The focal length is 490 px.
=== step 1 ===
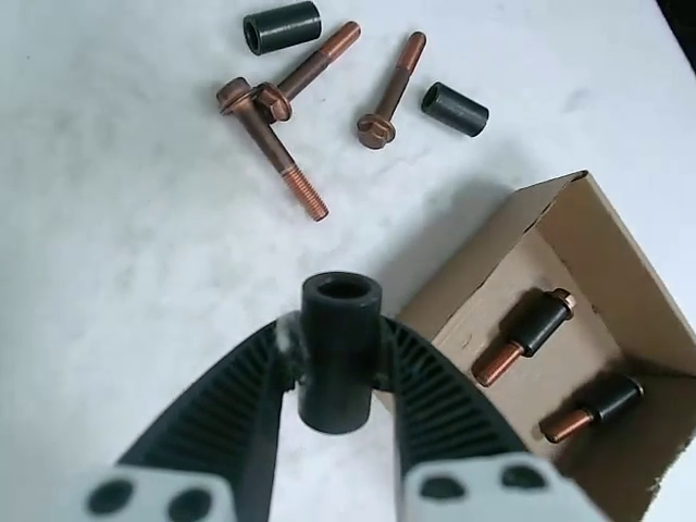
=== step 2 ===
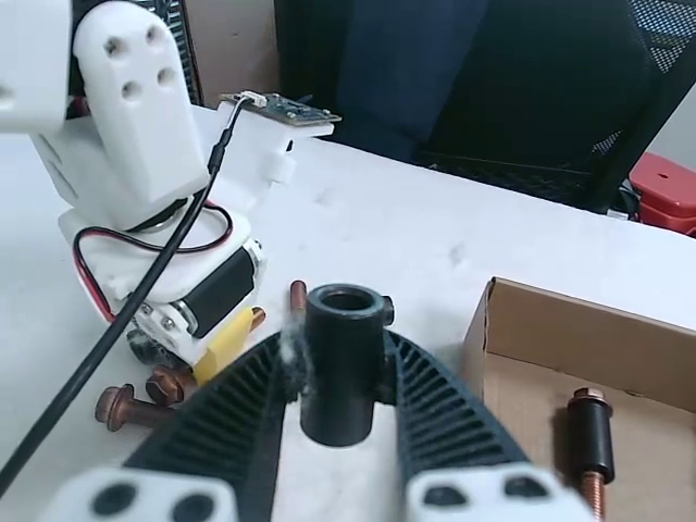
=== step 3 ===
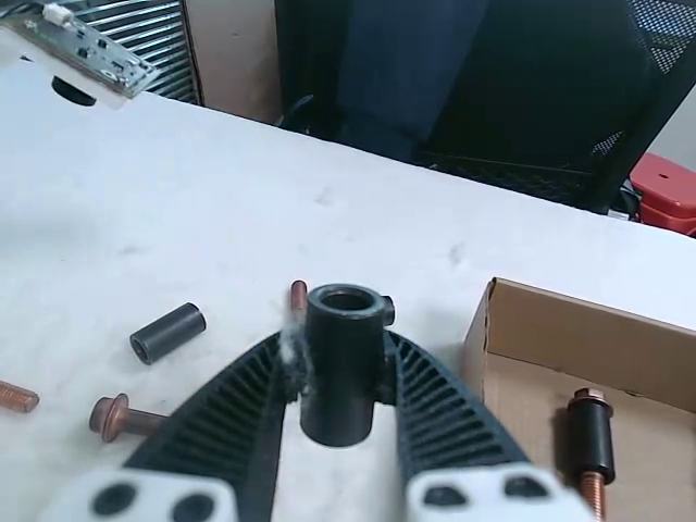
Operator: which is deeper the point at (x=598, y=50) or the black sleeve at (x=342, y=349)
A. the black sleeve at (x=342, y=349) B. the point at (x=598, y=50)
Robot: B. the point at (x=598, y=50)
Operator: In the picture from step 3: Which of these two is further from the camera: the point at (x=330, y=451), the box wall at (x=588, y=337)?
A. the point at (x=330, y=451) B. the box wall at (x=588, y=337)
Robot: B. the box wall at (x=588, y=337)
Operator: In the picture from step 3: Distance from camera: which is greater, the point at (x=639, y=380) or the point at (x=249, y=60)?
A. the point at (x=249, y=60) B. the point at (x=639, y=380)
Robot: A. the point at (x=249, y=60)
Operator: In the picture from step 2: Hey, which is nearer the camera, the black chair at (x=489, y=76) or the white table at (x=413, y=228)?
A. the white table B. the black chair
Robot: A. the white table
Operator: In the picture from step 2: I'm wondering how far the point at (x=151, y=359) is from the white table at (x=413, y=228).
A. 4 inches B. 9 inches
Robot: B. 9 inches
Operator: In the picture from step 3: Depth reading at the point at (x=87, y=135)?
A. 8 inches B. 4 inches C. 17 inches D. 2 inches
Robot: C. 17 inches
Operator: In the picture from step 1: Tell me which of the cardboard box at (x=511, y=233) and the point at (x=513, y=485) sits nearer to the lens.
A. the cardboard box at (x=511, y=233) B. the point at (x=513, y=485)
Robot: B. the point at (x=513, y=485)
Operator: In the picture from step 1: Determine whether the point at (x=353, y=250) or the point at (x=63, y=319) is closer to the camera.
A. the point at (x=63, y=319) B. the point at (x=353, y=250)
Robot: A. the point at (x=63, y=319)
